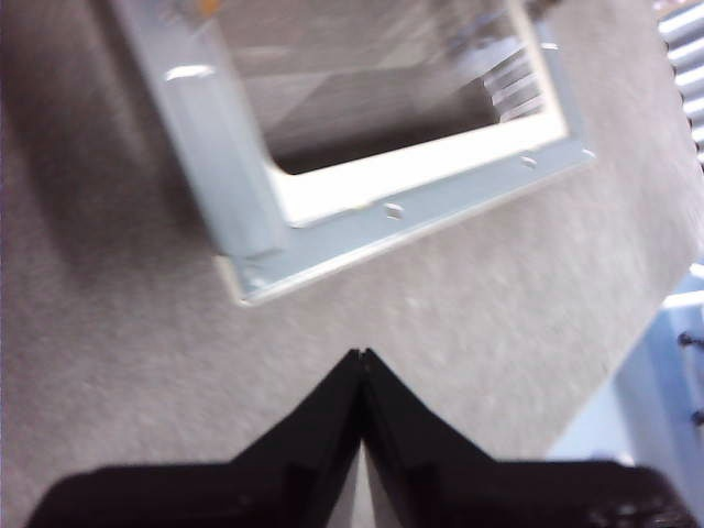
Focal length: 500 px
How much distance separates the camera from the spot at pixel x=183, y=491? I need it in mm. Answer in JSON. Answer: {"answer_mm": 54}
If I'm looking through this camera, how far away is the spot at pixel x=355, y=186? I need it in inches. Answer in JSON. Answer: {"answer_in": 9}
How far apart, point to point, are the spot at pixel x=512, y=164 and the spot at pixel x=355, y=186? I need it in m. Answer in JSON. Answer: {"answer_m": 0.12}
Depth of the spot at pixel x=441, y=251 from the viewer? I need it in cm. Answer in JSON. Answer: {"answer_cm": 31}
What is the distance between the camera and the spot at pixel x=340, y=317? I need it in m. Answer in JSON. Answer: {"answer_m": 0.26}
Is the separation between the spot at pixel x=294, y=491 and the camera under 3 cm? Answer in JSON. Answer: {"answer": false}
